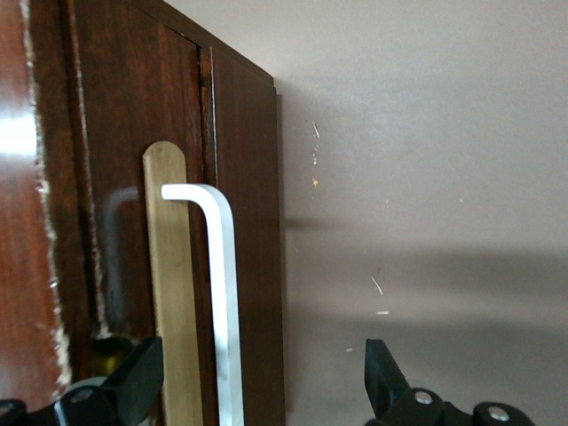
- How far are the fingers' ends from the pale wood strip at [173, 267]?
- 2.3 inches.
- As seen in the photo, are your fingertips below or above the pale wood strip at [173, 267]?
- Below.
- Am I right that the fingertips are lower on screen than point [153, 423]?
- No.
